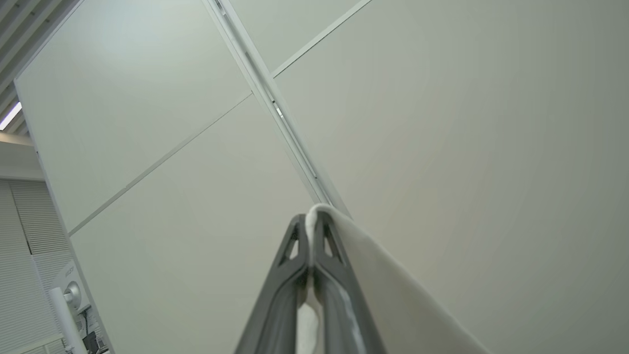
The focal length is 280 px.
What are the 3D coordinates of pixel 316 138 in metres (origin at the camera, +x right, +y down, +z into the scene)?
(0.002, -0.108, 0.813)

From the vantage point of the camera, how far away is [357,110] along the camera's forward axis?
783 mm

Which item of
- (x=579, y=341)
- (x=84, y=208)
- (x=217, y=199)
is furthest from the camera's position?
(x=84, y=208)

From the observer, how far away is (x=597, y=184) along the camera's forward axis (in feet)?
2.014

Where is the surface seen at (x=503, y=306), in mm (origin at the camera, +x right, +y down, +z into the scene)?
(435, 299, 656)

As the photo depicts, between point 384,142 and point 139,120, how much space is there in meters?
0.837

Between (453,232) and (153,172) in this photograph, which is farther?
(153,172)

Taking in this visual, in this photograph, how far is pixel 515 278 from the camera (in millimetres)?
652

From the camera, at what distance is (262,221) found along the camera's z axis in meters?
0.825

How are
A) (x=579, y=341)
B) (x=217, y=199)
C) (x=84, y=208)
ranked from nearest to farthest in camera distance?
(x=579, y=341)
(x=217, y=199)
(x=84, y=208)

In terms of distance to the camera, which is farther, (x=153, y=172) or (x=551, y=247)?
(x=153, y=172)

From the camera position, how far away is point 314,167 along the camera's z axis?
0.810 m

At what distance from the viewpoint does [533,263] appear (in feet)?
2.111

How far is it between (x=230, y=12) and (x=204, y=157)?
48.3cm

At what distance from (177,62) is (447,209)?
944mm

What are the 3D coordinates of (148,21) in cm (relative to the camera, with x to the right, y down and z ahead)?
(-59.8, -55.9, 98.0)

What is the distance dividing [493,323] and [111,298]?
1.177 meters

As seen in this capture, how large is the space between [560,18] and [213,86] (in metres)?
0.939

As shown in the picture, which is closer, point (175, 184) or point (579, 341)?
point (579, 341)

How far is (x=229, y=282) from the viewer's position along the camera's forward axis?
0.847m

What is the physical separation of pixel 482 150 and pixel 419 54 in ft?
0.965

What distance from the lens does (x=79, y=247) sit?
1.030 metres

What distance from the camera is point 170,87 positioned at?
3.081ft
